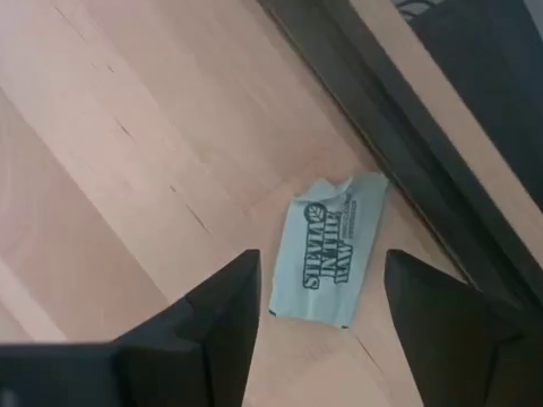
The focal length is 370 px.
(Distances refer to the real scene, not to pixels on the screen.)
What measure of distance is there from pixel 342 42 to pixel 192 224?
8.7cm

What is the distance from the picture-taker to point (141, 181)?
0.485 feet

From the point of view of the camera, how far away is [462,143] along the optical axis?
0.12 metres

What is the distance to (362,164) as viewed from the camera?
5.48 inches

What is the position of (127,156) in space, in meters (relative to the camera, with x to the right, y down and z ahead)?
(-0.057, -0.019, 0.146)

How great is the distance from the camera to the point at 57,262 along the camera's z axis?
0.16 m

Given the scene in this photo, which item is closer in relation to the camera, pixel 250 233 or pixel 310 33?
pixel 310 33

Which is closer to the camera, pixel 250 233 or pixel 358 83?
pixel 358 83

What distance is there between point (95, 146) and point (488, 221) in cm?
14.9

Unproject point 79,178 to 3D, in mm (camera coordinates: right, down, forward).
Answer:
(-77, -10, 150)

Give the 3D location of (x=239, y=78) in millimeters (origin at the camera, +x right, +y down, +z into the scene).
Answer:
(-12, -47, 137)

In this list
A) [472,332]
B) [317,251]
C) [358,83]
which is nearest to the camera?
[472,332]

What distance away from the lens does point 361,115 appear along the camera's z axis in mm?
123

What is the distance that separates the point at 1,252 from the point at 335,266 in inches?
5.53

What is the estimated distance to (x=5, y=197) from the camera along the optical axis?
0.504 ft

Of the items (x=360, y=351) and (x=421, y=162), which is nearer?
(x=421, y=162)

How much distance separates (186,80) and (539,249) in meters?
0.14

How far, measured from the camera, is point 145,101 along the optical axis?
0.14 metres

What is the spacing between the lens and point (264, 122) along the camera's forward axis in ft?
0.46

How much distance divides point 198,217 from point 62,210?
0.186 feet

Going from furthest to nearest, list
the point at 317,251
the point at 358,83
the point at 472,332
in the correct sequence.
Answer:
the point at 317,251, the point at 358,83, the point at 472,332

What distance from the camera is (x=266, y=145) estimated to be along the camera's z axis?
0.462 feet

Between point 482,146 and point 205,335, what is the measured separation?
112 millimetres
